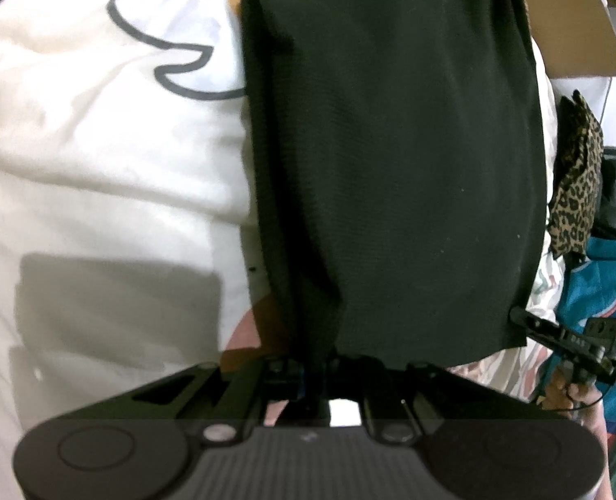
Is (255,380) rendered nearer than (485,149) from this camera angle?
Yes

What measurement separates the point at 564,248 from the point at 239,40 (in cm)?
45.3

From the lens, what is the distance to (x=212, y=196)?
103mm

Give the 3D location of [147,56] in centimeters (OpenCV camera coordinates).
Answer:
(-6.0, -7.4, 8.3)

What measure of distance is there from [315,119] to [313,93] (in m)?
0.011

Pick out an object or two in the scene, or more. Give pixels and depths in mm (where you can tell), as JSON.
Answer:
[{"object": "folded black knit garment", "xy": [394, 168], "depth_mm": 136}, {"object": "brown cardboard sheet", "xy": [574, 29]}]

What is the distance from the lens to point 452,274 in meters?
0.181

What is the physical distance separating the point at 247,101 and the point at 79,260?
83 mm

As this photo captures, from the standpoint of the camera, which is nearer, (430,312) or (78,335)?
(78,335)

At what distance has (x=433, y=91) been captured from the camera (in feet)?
0.474

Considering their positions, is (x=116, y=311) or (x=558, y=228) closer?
(x=116, y=311)

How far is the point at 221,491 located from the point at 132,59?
13.1 centimetres

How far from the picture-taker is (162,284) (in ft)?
0.323

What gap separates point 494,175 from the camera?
0.196m

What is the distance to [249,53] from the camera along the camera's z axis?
96 mm

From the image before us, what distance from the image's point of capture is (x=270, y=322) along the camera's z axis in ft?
0.404

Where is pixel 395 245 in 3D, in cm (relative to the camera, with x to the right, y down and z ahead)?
(4.4, -0.3, 14.5)

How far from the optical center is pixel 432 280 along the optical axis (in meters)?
0.171
